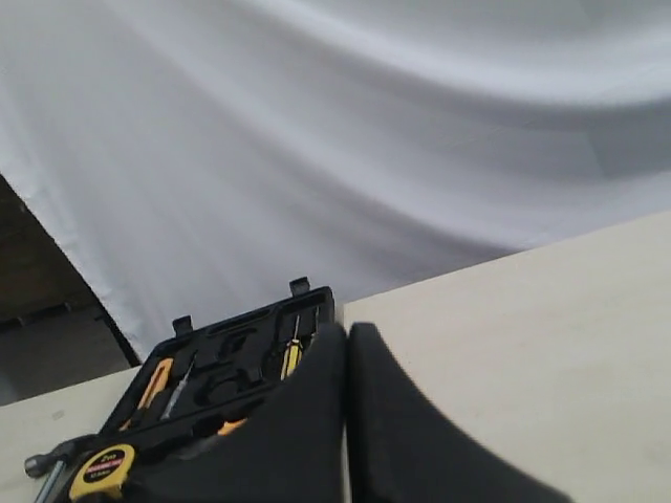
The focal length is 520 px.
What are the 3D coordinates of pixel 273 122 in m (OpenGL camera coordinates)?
(-0.127, 0.224, -1.062)

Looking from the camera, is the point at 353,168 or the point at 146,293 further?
the point at 146,293

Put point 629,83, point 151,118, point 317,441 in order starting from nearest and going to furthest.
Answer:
point 317,441 < point 629,83 < point 151,118

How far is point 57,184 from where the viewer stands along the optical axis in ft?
4.085

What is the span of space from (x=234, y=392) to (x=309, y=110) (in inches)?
25.00

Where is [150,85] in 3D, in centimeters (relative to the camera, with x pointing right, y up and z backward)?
(-38.7, 30.6, -109.1)

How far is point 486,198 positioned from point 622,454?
730 mm

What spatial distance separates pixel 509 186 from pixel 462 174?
92 millimetres

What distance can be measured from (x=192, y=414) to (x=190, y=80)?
29.08 inches

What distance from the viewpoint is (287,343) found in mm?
629

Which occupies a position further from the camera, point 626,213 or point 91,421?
point 626,213

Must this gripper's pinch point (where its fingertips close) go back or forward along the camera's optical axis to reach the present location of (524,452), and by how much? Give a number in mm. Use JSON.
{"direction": "forward", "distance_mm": 262}

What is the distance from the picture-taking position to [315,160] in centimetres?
106.7

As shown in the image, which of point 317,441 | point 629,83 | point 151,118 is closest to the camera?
point 317,441

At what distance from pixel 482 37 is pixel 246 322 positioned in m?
0.645

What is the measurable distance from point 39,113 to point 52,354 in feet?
8.937

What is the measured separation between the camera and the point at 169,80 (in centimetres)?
107.5

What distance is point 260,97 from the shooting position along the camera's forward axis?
1057mm

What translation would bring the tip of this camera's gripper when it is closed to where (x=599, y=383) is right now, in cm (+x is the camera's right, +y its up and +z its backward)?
(21.0, -8.8, -29.8)

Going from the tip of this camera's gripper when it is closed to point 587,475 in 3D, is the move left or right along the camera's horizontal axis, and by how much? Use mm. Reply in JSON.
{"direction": "right", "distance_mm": 166}

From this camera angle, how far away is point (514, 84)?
0.942m

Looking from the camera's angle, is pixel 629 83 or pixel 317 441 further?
pixel 629 83

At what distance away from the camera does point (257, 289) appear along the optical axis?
123.1 centimetres

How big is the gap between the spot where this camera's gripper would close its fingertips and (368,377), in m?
0.032

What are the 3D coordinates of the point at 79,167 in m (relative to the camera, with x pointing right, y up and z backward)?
(-0.594, 0.149, -1.210)

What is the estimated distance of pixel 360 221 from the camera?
111.1 cm

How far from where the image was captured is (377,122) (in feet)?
3.351
